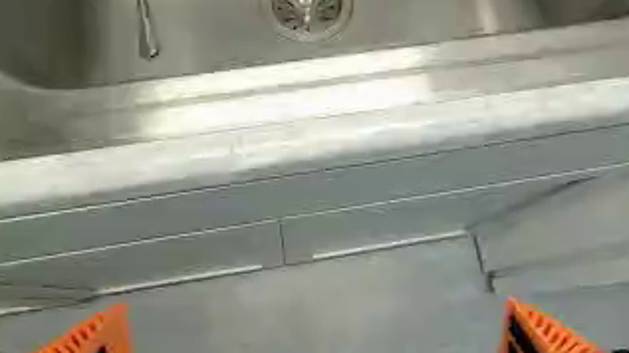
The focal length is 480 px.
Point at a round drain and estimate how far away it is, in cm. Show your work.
Pixel: (308, 4)
Endpoints: (270, 5), (348, 5)
Size in pixels = 348 - 270 = 78 px
Physical size ≈ 9.4 cm
Distance from the camera = focal length * physical size / size in pixels = 480 * 9.4 / 78 = 57.8 cm
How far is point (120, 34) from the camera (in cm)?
54.8
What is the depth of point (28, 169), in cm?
30.1
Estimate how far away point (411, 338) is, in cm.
108.6
